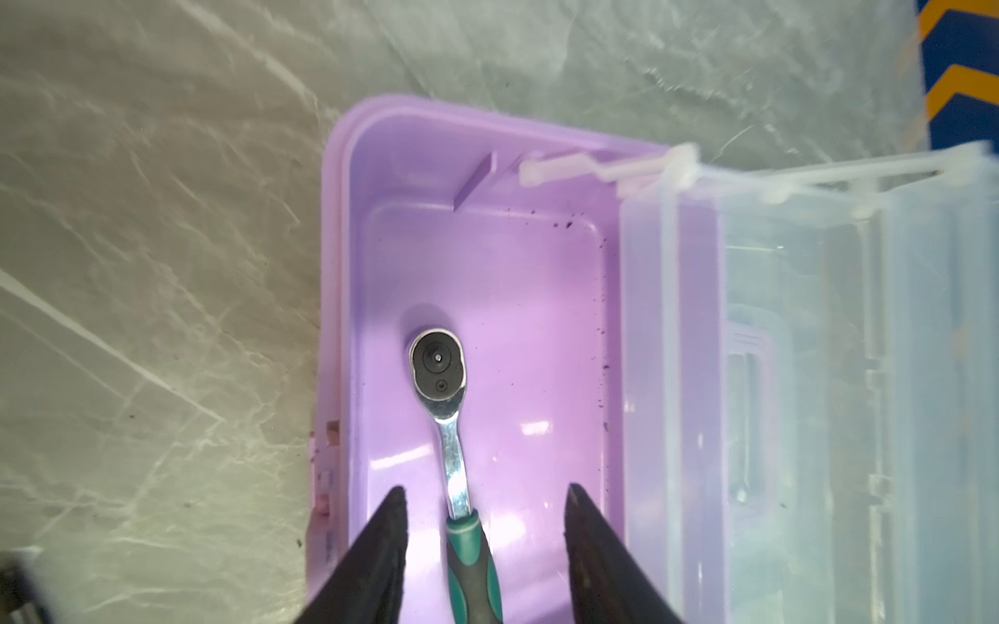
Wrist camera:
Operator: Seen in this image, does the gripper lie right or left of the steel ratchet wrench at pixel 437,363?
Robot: right
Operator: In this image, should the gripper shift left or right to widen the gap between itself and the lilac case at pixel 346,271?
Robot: right
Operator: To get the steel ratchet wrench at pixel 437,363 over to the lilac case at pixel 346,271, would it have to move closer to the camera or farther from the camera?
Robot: closer
